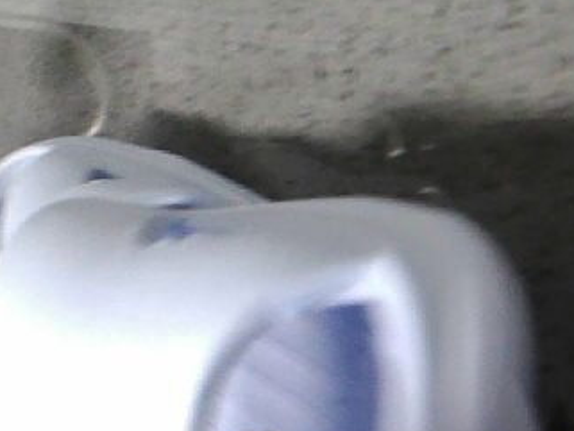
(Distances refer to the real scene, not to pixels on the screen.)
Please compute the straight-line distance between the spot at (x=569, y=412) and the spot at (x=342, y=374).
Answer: ~2.4 inches
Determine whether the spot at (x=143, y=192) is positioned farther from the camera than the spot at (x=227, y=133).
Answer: No.
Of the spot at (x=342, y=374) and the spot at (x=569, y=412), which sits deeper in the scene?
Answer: The spot at (x=569, y=412) is the more distant one.
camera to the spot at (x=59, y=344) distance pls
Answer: Somewhere near 6.2 inches.
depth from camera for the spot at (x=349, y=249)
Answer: Roughly 5.2 inches.
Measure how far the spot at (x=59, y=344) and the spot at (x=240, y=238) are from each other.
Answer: About 1.5 inches apart.
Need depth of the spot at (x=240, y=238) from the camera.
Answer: About 5.8 inches.
